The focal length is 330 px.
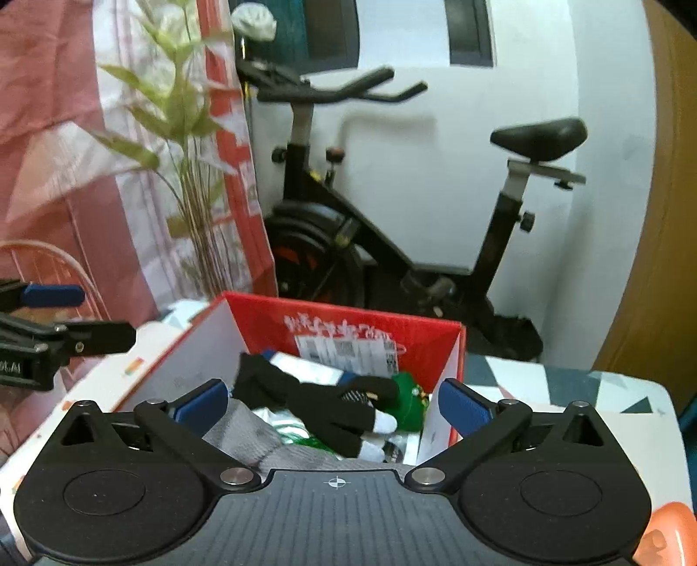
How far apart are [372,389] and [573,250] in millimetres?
872

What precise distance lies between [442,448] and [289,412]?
17.4 centimetres

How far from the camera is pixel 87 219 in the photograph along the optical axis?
427 millimetres

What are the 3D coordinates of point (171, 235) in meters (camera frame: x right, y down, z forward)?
(-0.346, -0.144, 0.615)

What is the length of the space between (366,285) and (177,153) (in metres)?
0.658

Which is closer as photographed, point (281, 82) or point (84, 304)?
point (84, 304)

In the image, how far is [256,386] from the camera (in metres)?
0.342

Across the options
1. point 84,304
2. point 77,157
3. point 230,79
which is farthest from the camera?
point 230,79

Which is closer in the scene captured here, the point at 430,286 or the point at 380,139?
the point at 430,286

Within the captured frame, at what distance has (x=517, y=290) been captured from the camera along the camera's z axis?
3.474 feet

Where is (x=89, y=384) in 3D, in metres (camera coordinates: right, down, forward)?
(-0.443, 0.146, 0.449)

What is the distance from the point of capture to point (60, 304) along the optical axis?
0.190 m

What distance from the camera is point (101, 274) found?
47.9cm

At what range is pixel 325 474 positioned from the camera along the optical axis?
0.208 feet

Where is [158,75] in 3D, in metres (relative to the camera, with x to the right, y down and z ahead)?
(-0.353, -0.455, 0.456)

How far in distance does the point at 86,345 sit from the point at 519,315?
4.216 feet

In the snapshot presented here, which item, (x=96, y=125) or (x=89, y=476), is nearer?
(x=89, y=476)

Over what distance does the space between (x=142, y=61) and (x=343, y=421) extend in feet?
2.301

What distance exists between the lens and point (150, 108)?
47.4cm

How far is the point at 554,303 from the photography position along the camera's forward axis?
94.4cm

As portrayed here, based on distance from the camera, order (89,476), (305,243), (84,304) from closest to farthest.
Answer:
(89,476), (84,304), (305,243)

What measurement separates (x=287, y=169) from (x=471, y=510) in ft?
3.075

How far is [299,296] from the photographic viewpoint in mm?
1065
